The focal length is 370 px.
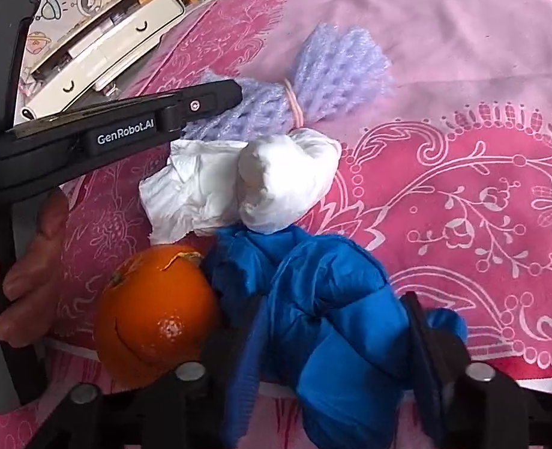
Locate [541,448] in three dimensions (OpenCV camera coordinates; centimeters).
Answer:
(7.6, 7.0, 7.4)

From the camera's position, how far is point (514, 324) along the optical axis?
0.332ft

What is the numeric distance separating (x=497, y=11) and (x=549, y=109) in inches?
4.75

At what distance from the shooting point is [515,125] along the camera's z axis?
146mm

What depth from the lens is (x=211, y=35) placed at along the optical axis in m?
0.344

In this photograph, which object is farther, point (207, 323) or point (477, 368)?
point (207, 323)

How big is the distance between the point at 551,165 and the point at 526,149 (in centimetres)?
1.5

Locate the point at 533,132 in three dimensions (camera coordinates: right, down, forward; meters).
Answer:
(0.120, -0.043, 0.140)

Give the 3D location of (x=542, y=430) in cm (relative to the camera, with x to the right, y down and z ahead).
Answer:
(5.5, 4.6, 5.5)

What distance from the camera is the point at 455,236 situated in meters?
0.129

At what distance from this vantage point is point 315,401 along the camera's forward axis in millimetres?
87

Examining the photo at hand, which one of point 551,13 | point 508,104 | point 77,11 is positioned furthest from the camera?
point 77,11

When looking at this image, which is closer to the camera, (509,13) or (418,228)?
(418,228)

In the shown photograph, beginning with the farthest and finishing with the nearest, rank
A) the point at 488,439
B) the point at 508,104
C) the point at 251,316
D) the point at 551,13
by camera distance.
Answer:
the point at 551,13
the point at 508,104
the point at 251,316
the point at 488,439

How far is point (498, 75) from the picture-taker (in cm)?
16.8

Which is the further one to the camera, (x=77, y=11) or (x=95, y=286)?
(x=77, y=11)

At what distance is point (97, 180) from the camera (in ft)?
0.835

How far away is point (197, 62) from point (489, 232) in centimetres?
28.6

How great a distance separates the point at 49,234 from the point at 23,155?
5.3 centimetres

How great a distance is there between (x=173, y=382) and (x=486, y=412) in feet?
0.218

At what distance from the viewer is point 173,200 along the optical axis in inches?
5.62

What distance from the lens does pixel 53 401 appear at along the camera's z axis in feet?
0.504

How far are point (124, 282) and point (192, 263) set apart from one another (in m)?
0.027
